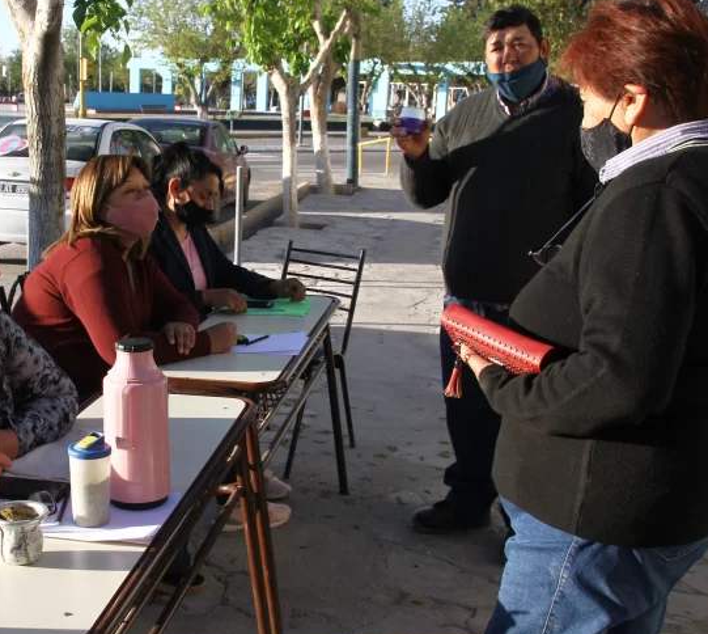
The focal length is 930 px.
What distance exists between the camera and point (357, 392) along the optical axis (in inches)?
225

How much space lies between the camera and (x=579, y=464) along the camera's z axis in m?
1.71

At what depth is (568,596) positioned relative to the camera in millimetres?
1742

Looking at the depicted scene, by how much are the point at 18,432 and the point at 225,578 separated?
4.51 ft

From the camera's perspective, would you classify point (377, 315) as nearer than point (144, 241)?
No

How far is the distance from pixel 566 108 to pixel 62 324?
1.99 meters

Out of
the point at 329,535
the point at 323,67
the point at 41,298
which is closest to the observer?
the point at 41,298

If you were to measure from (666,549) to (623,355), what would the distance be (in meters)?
0.43

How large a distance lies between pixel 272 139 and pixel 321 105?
22005 millimetres

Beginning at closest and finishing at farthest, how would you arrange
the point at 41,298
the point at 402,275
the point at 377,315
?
1. the point at 41,298
2. the point at 377,315
3. the point at 402,275

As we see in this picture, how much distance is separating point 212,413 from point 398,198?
50.0 feet

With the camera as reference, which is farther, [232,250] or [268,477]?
[232,250]

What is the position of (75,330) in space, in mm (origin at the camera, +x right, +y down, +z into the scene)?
(-934, 46, 3074)

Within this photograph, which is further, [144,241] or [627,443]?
[144,241]

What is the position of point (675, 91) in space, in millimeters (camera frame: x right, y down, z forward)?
(555, -390, 1640)

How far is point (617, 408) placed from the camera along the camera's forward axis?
5.23 ft

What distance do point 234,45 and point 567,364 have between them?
1258 cm

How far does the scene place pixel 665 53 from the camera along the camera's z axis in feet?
5.34

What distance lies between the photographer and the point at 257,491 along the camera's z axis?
271cm

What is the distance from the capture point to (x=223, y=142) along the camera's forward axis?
15.0 meters

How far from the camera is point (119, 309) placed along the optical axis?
2949 mm

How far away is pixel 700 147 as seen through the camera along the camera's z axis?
162 cm

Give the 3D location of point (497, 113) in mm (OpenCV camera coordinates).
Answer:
(548, -776, 3589)
